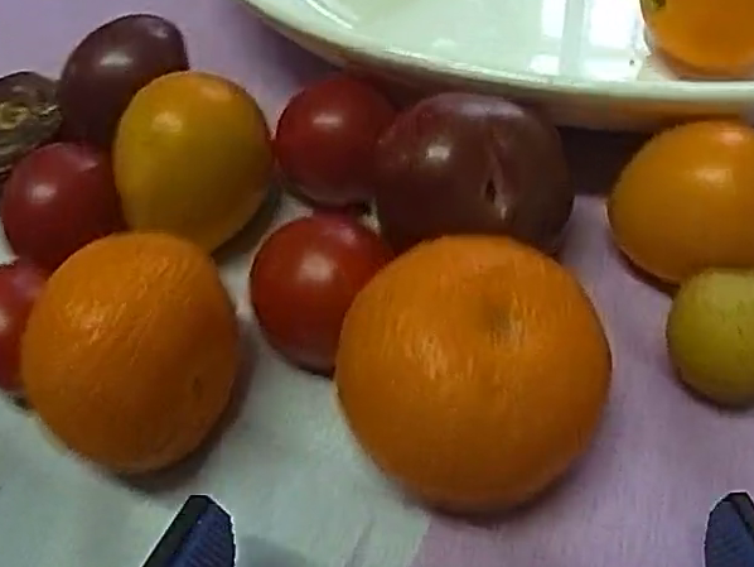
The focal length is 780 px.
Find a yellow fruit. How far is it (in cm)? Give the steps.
Pixel: (730, 328)
Opposite edges: (733, 270), (733, 405)
Span in the image = 405 − 270 = 135 px
Actual span ≈ 2.6 cm
Distance from the camera = focal length × actual span ÷ span in the image = 780 × 2.6 ÷ 135 = 15.0 cm
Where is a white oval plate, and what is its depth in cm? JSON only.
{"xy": [527, 10], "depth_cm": 21.8}
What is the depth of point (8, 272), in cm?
14.4
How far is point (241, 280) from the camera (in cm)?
17.0
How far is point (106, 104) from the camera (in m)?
0.171
